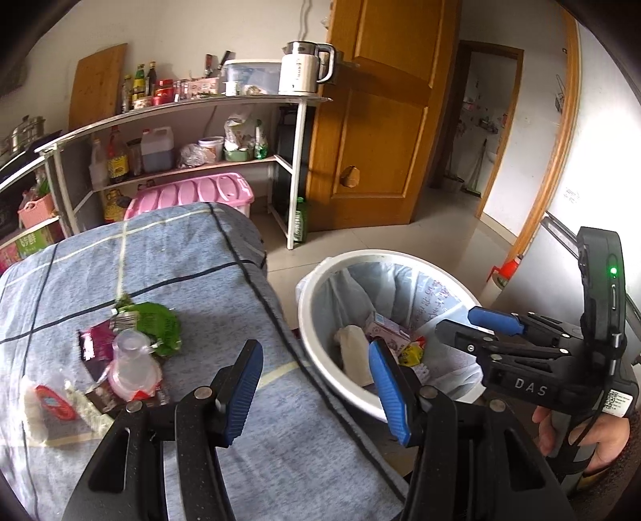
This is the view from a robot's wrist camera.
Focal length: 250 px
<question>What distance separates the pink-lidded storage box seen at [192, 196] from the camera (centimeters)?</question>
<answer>86 centimeters</answer>
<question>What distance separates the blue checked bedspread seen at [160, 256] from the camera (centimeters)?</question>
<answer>28 centimeters</answer>
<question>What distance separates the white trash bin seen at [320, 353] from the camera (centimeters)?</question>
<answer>21 centimeters</answer>
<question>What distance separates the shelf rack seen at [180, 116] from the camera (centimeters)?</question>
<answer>89 centimeters</answer>
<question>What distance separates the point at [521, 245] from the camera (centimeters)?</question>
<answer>87 centimeters</answer>
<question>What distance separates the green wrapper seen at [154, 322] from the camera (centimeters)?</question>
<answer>17 centimeters</answer>
